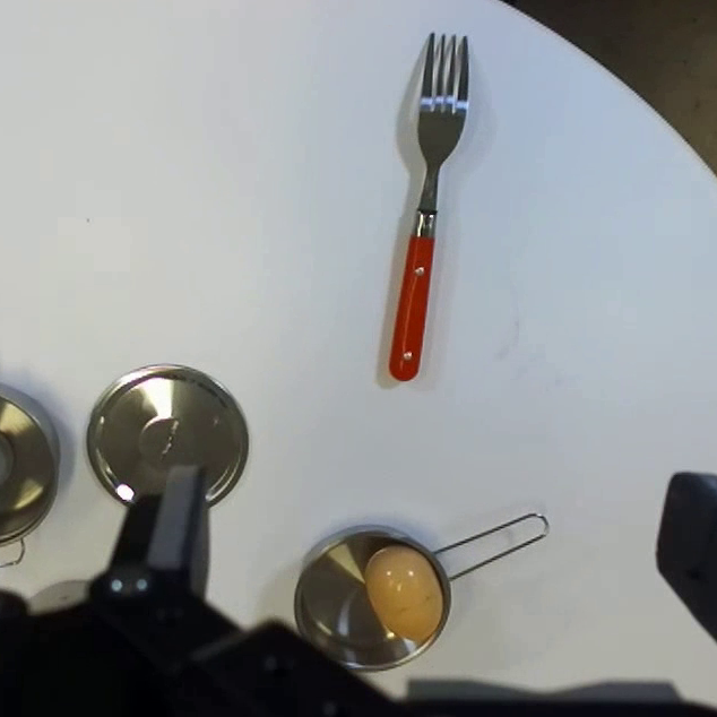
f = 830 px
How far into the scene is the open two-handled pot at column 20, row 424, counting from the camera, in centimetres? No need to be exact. It's roughly 49 centimetres from the lens.
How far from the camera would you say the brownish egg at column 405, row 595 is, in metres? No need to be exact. Its depth is about 0.50 metres.
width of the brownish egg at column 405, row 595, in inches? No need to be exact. About 2 inches across.
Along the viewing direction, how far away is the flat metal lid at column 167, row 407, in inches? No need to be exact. Its depth is about 20 inches.
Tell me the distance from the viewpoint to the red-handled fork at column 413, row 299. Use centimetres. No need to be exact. The depth is 48 centimetres.
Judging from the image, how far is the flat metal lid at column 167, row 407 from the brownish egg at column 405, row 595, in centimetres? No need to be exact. 18 centimetres or so.
